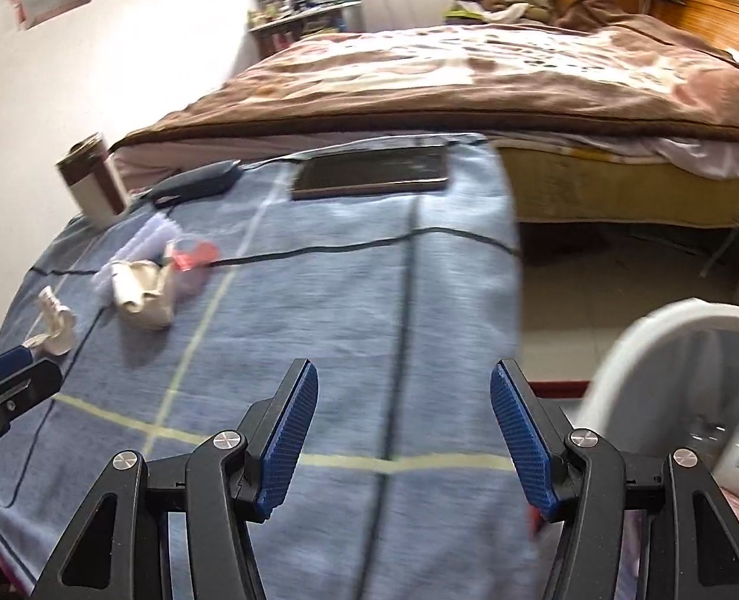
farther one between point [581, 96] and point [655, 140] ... point [581, 96]
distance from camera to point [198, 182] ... 0.40 metres
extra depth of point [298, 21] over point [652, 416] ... 1.76 metres
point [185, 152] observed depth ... 0.71 metres
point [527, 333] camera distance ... 0.77 metres
